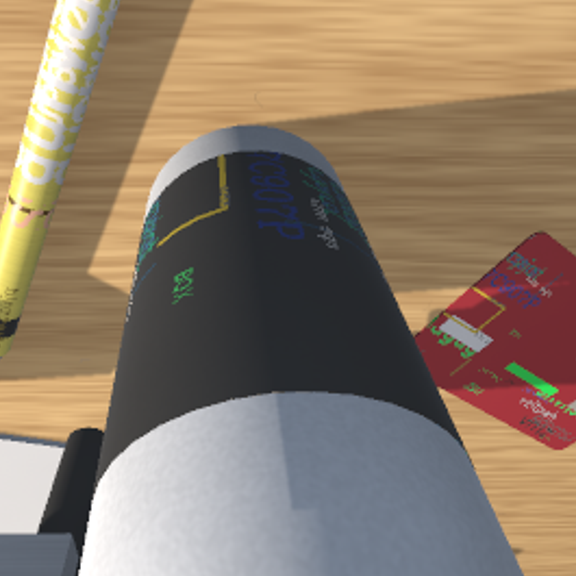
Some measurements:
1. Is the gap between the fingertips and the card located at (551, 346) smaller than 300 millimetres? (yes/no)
Yes.
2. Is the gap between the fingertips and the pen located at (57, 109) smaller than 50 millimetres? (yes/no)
No.
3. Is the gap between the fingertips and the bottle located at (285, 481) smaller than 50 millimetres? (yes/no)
No.
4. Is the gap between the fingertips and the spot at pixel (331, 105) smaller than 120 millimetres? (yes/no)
Yes.
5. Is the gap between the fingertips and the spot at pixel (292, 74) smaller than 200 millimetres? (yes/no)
Yes.
